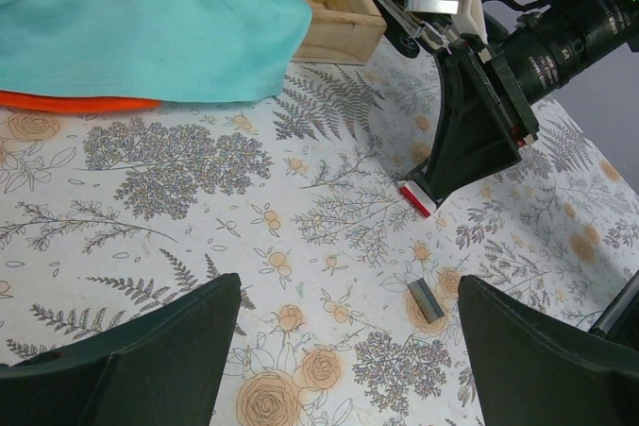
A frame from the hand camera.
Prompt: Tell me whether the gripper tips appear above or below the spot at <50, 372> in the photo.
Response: The gripper tips appear above the spot at <50, 372> in the photo.

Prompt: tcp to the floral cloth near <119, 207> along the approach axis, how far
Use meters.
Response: The floral cloth near <119, 207> is 0.099 meters ahead.

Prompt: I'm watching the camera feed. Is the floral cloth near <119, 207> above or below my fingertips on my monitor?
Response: The floral cloth near <119, 207> appears above the fingertips in the picture.

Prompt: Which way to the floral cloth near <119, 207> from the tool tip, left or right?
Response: My answer: left.

